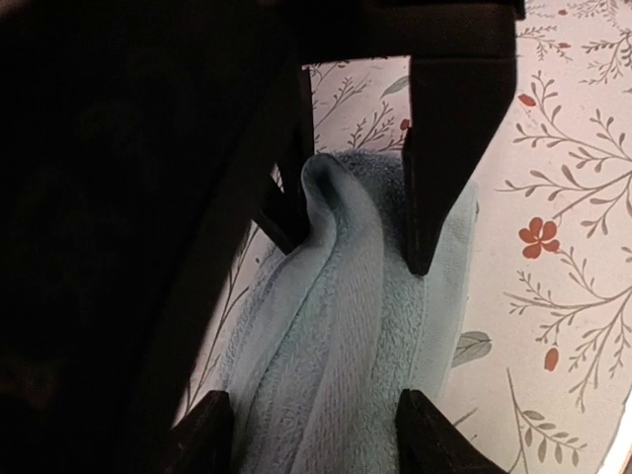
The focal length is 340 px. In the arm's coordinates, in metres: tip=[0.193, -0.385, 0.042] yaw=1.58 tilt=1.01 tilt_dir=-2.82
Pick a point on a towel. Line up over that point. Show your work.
Towel: pixel (339, 330)
Spot straight below the gripper: (314, 402)
Gap right in the image: about 0.012 m
Gap up in the image: about 0.021 m
Image right, in the arm's axes = (cos(yaw), sin(yaw)) = (cos(1.58), sin(1.58)) = (-0.009, 1.000)
Image up, in the arm's axes = (-sin(yaw), cos(yaw)) = (-1.000, -0.009)
Move = gap right * image right + gap up * image up = 0.012 * (-0.009, 1.000) + 0.021 * (-1.000, -0.009) = (-0.021, 0.012) m
Goal = tip + move = (0.193, -0.385) + (-0.021, 0.012) = (0.172, -0.373) m
Distance to move = sqrt((-0.021)^2 + 0.012^2) = 0.024 m
Lined up to begin with (within 0.02 m)? 0.024 >= 0.02, so no
